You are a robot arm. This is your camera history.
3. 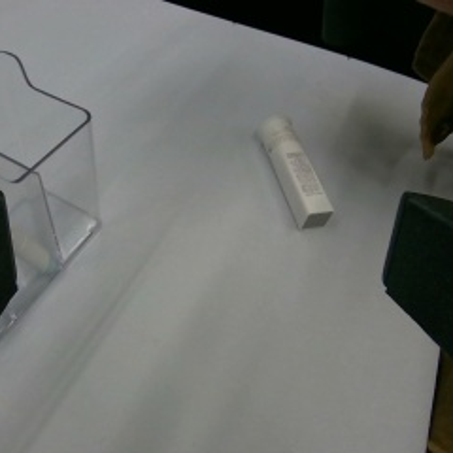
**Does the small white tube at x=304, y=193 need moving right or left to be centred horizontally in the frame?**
Left.

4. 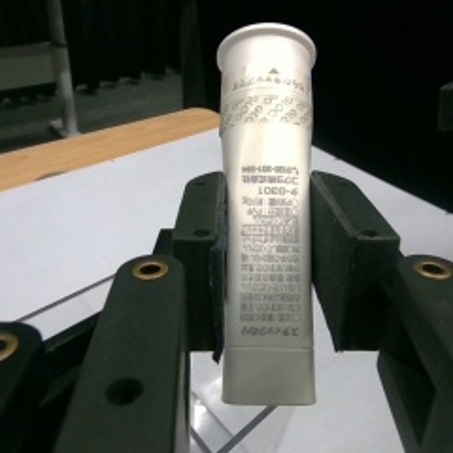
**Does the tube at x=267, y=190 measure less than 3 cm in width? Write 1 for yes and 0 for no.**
1

